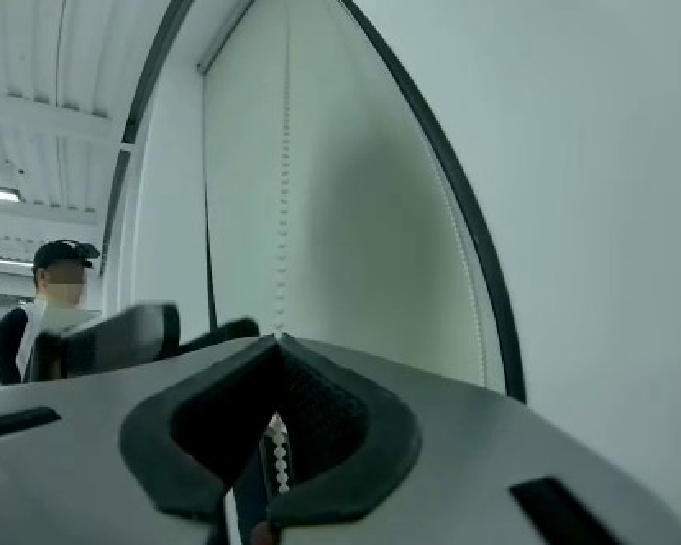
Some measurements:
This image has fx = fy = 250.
Tell me if the point at (301, 178) is nearer to the camera than 30 in. Write 1 for yes and 0 for no. 1
Tell me if the point at (430, 299) is nearer to the camera than 20 in. Write 1 for yes and 0 for no. 1
Tell me if the point at (182, 293) is nearer to the camera than 50 in. Write 1 for yes and 0 for no. 1
Tell me if the point at (471, 187) is nearer to the camera than 30 in. Write 1 for yes and 0 for no. 1
Tell me if the point at (376, 45) is nearer to the camera than 9.4 in. Write 1 for yes and 0 for no. 0
Tell me if the point at (435, 296) is nearer to the camera than 27 in. Write 1 for yes and 0 for no. 1
